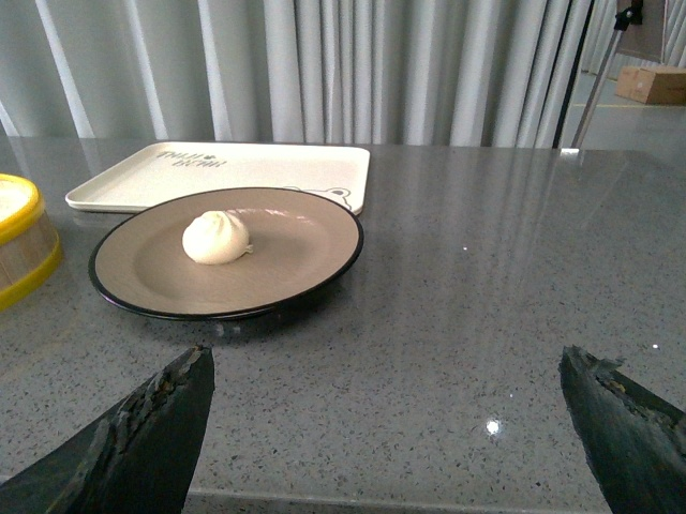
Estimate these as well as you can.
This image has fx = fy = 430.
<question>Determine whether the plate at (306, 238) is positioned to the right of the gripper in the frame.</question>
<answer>No.</answer>
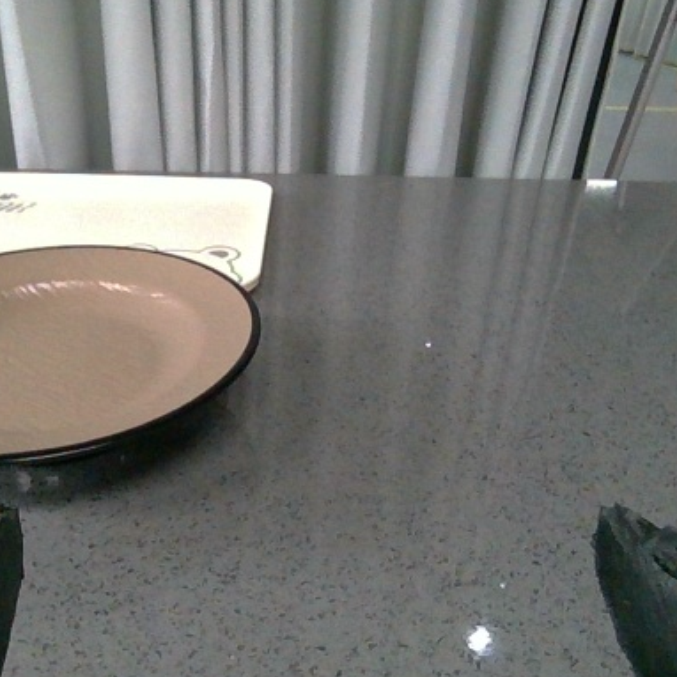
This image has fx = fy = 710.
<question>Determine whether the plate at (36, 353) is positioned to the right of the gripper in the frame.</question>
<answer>No.</answer>
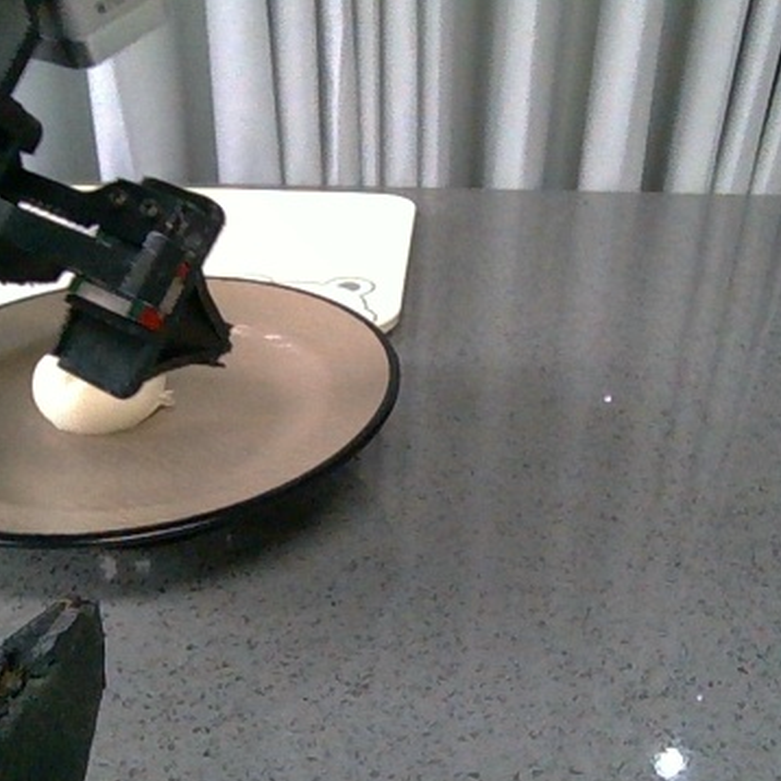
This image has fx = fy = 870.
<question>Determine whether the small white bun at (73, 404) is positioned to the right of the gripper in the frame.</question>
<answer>No.</answer>
